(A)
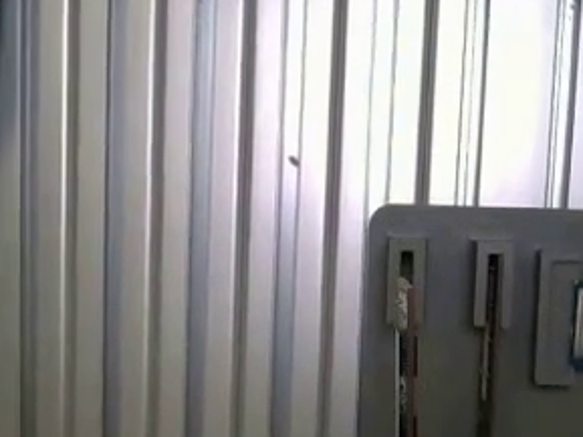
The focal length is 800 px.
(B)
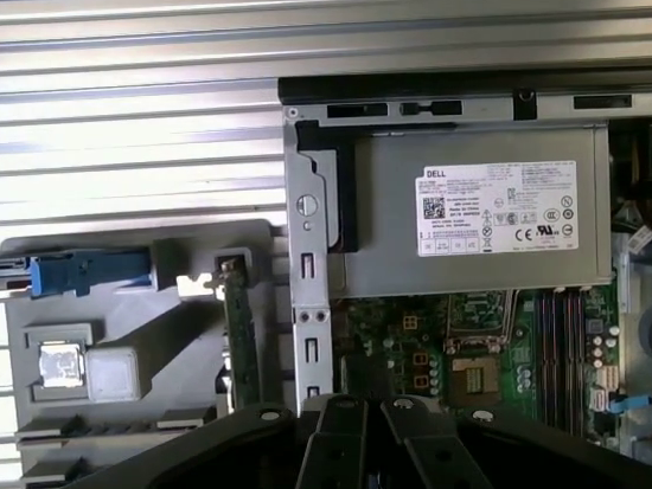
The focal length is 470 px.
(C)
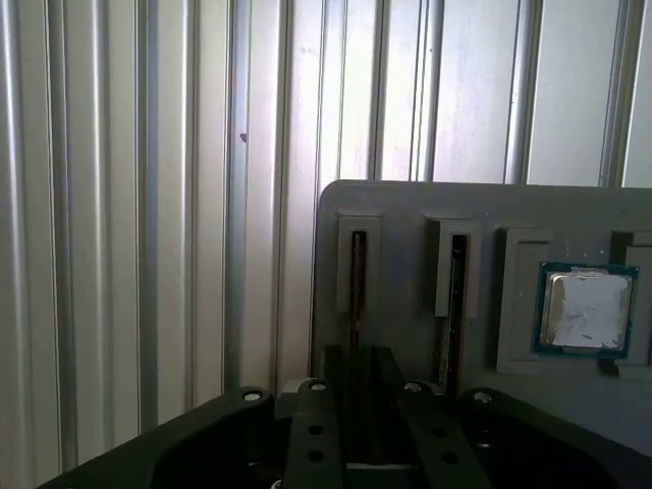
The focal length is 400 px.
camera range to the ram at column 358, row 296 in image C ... 15.7cm
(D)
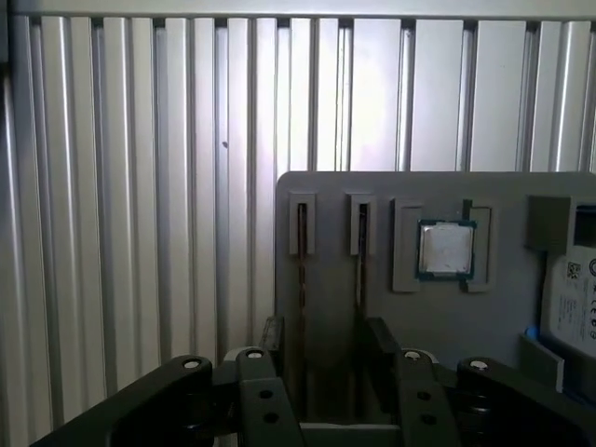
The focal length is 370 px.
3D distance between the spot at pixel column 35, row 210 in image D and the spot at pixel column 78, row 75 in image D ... 9.4cm
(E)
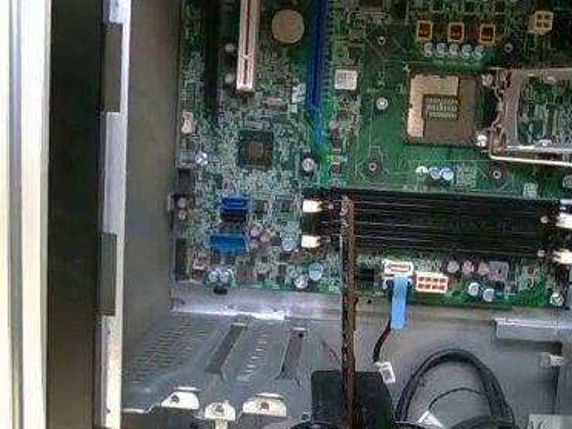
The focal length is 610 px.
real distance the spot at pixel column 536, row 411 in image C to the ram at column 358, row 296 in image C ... 7.3cm
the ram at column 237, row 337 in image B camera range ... 31.4cm
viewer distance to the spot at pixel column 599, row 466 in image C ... 7.6cm
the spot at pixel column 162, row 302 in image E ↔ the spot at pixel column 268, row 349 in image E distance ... 8.4cm
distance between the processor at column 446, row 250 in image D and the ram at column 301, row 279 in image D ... 9.2cm
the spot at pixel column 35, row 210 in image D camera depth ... 24.6cm
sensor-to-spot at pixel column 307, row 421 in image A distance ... 35.7cm
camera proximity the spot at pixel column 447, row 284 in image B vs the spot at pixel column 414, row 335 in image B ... The spot at pixel column 447, row 284 in image B
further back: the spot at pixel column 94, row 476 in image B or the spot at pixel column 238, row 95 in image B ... The spot at pixel column 238, row 95 in image B
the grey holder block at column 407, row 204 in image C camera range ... 16.3cm
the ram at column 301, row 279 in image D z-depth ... 23.9cm
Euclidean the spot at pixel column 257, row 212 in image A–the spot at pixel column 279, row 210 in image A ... 1.0cm
